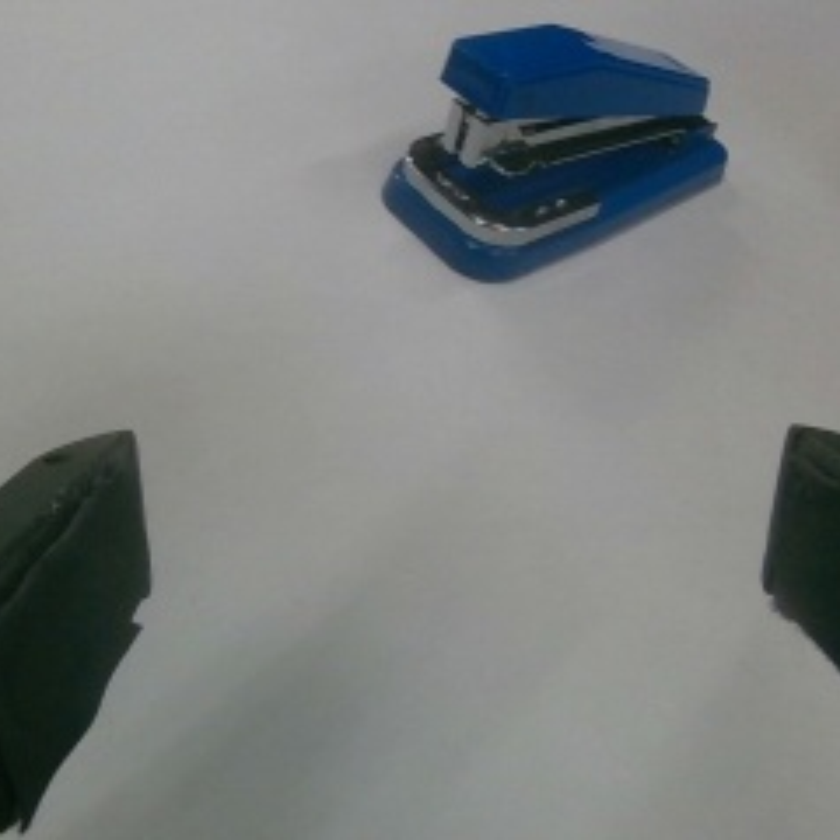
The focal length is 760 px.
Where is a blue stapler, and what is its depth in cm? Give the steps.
Pixel: (575, 148)
Opposite edges: (386, 204), (686, 69)
Apparent span = sqrt((686 - 386)^2 + (204 - 69)^2) = 329 px
Actual span: about 10.9 cm
Distance = focal length * actual span / apparent span = 760 * 10.9 / 329 = 25.2 cm
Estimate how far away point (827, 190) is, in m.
0.301
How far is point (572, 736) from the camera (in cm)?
14.8
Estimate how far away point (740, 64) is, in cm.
36.5
